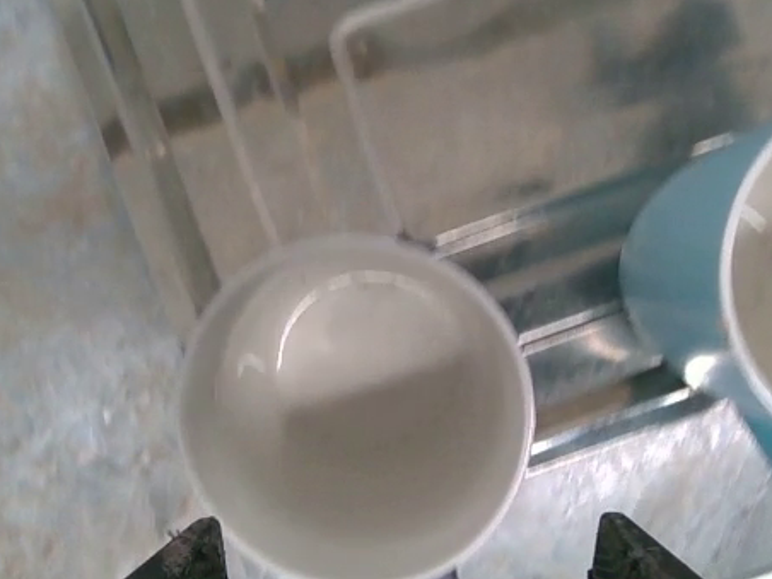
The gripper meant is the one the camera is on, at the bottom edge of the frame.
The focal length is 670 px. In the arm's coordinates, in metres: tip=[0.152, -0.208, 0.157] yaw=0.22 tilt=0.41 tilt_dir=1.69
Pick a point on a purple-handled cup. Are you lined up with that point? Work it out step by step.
Purple-handled cup: pixel (356, 403)
Spot straight below the gripper: (389, 380)
Error right in the image: about -0.013 m
Error up in the image: about -0.008 m
Image right, in the arm's axes = (cos(yaw), sin(yaw)) = (cos(0.22), sin(0.22)) = (0.976, 0.218)
Image up, in the arm's axes = (-sin(yaw), cos(yaw)) = (-0.218, 0.976)
Move = error right * image right + error up * image up = -0.013 * (0.976, 0.218) + (-0.008) * (-0.218, 0.976) = (-0.011, -0.011) m
Target = tip + move = (0.152, -0.208) + (-0.011, -0.011) = (0.141, -0.219) m
Length of the move = sqrt((-0.011)^2 + (-0.011)^2) = 0.016 m
Lined up (within 0.02 m)? 0.016 < 0.02, so yes
